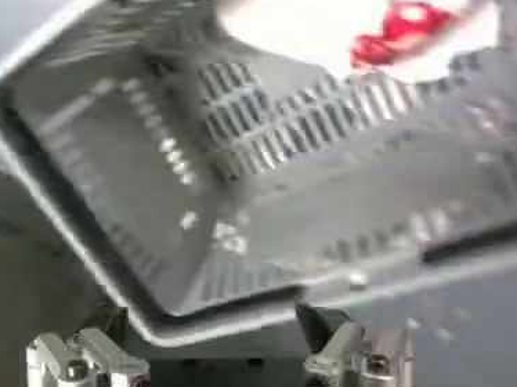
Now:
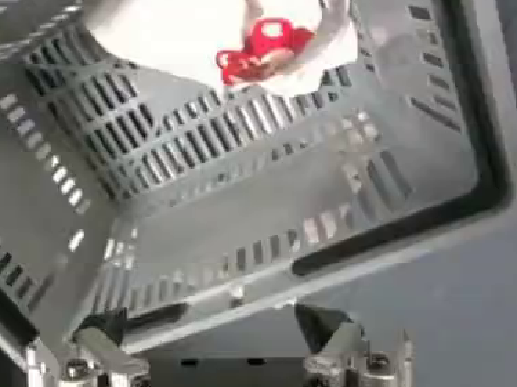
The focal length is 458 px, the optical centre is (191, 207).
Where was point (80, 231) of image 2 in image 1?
[191, 212]
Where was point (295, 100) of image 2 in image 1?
[420, 86]
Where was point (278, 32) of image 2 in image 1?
[418, 15]
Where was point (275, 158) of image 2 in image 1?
[393, 146]
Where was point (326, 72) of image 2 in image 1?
[457, 57]
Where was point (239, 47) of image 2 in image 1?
[377, 31]
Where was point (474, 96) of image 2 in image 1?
out of view
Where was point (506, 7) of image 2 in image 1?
out of view
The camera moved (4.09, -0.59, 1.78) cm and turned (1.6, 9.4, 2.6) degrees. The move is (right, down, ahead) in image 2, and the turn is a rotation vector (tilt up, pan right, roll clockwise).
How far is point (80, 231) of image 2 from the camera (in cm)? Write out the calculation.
Match in image 1: (191, 212)
Lens distortion: small
Corrected for the turn = (191, 212) rotated by (-1.6, -9.4, -2.6) degrees = (116, 227)
Disparity in x = 116 - 80 = 36 px
Pixels from centre = 116 - 191 = -75 px
Depth = (focal length * move right - pixels from centre * move ahead) / disparity = (458 * 4.09 - (-75) * 1.78) / 36 = (1873.22 - (-133.5)) / 36 = 2006.72 / 36 = 55.7 cm
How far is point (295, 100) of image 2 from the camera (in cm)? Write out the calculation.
Match in image 1: (420, 86)
Lens distortion: small
Corrected for the turn = (420, 86) rotated by (-1.6, -9.4, -2.6) degrees = (326, 99)
Disparity in x = 326 - 295 = 31 px
Pixels from centre = 326 - 191 = 135 px
Depth = (focal length * move right - pixels from centre * move ahead) / disparity = (458 * 4.09 - 135 * 1.78) / 31 = (1873.22 - 240.3) / 31 = 1632.92 / 31 = 52.7 cm
